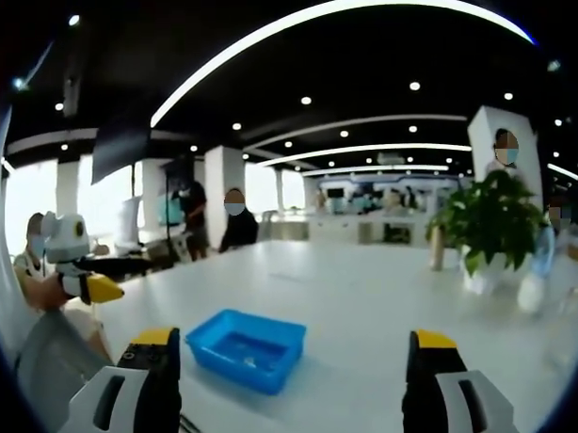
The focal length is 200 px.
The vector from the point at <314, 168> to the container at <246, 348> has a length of 507 centimetres.
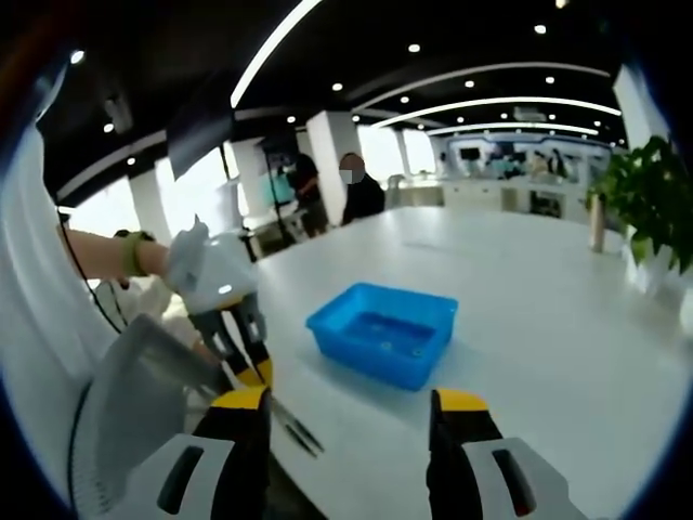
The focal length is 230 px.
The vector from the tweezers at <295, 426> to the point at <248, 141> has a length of 454 centimetres.
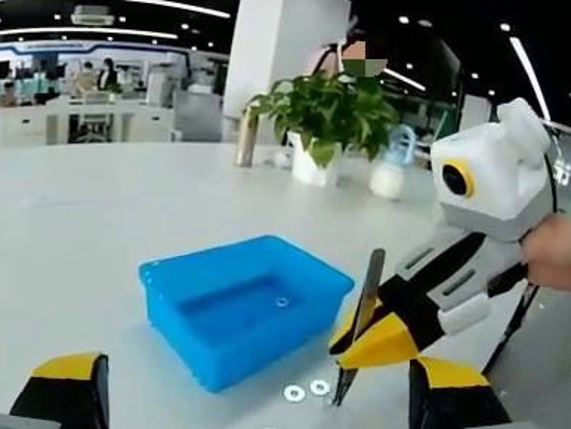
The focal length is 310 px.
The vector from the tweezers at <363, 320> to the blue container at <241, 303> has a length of 16 centimetres.
